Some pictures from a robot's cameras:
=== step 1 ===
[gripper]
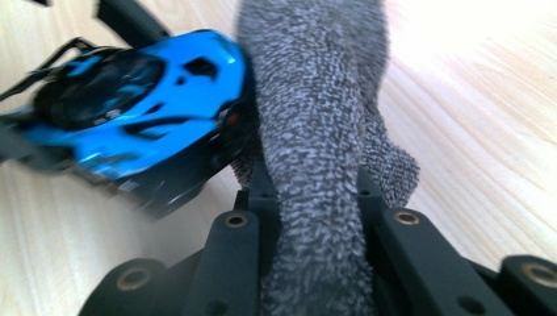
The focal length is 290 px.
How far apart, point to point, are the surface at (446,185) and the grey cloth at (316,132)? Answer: Roughly 138 millimeters in a straight line.
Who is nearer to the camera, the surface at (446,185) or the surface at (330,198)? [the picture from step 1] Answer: Pretty sure it's the surface at (330,198).
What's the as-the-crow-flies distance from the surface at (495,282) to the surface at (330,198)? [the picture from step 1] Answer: Looks like 39 millimeters.
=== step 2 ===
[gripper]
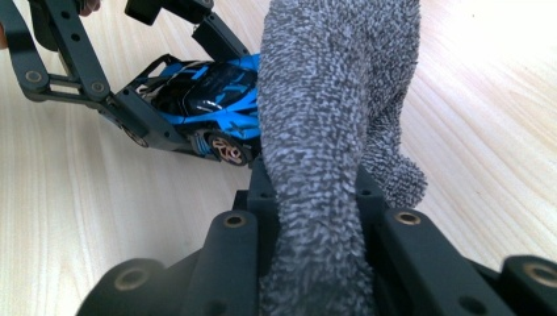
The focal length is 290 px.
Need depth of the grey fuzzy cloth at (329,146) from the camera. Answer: It's about 77 millimeters away.
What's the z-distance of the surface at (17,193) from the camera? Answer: Roughly 217 millimeters from the viewpoint.
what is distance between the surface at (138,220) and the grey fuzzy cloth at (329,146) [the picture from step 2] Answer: Roughly 170 millimeters.
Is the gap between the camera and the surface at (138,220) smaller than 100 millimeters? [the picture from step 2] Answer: no
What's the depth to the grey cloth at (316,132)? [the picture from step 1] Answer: I'd estimate 80 millimeters.
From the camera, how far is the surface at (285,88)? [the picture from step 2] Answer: 86 millimeters.
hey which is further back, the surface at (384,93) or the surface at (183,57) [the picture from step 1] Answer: The surface at (384,93) is farther.
